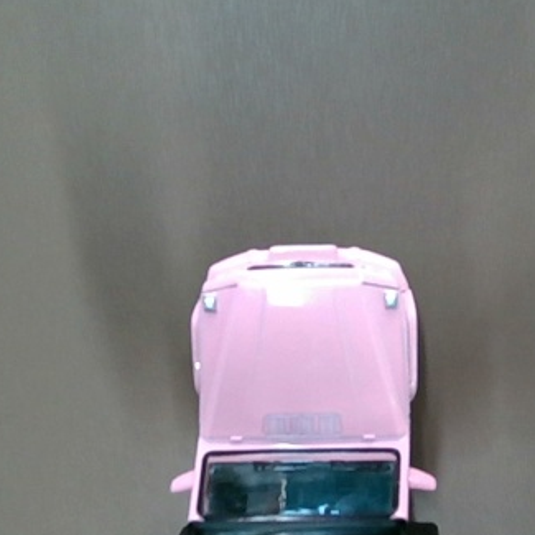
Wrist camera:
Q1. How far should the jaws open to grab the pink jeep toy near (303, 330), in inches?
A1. 2 inches

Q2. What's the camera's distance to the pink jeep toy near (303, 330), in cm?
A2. 13 centimeters

